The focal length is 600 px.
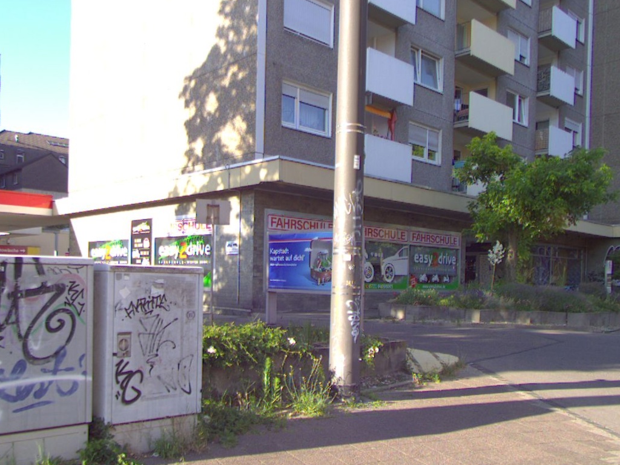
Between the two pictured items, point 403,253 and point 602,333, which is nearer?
point 602,333

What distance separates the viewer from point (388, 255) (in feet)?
71.9

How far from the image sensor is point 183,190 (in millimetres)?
19034

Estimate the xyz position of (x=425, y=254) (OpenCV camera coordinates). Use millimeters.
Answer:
(4337, 829, 23629)

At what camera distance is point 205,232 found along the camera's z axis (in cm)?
1892

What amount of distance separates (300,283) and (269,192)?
867 centimetres

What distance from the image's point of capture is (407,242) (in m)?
22.8

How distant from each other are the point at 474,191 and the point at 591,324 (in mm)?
9417

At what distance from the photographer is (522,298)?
16742 mm

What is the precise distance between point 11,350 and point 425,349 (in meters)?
6.87

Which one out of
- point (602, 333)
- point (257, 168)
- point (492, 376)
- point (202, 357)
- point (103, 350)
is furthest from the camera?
point (257, 168)

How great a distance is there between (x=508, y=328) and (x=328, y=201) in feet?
23.1

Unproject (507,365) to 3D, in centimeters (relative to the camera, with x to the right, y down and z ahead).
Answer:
(284, 187, 907)

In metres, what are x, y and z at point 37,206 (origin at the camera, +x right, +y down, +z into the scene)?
(-12.06, -1.17, 25.48)

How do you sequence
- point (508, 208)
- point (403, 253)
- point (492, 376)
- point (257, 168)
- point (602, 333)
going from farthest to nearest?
1. point (403, 253)
2. point (508, 208)
3. point (257, 168)
4. point (602, 333)
5. point (492, 376)

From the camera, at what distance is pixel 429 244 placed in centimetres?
2400

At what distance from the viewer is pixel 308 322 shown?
375 inches

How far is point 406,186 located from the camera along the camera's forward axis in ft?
66.3

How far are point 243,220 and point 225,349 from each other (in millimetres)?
11953

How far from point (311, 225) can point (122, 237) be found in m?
15.1

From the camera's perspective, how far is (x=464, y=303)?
1702cm

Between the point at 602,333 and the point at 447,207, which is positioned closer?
the point at 602,333
